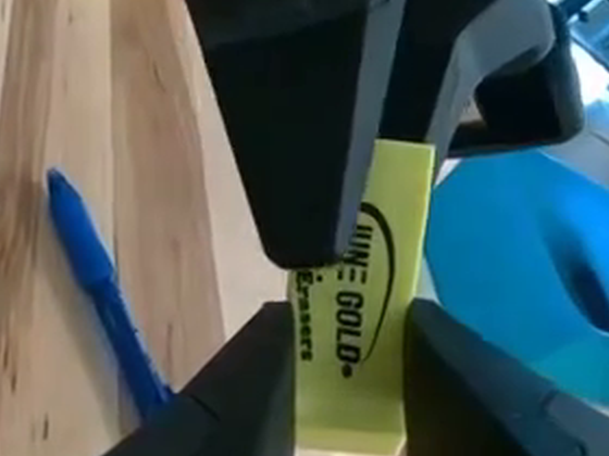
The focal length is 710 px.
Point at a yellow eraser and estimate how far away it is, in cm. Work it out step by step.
Location: (349, 296)
Opposite edges: (291, 287), (410, 300)
Size in the image = sqrt((410 - 291)**2 + (300 - 287)**2) = 120 px
True size ~ 1.8 cm
Distance = focal length * true size / size in the image = 710 * 1.8 / 120 = 10.7 cm
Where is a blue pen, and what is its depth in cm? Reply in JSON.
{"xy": [92, 266], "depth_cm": 22.5}
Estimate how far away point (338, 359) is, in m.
0.106
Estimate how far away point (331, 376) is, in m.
0.106
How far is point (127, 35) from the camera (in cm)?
32.0
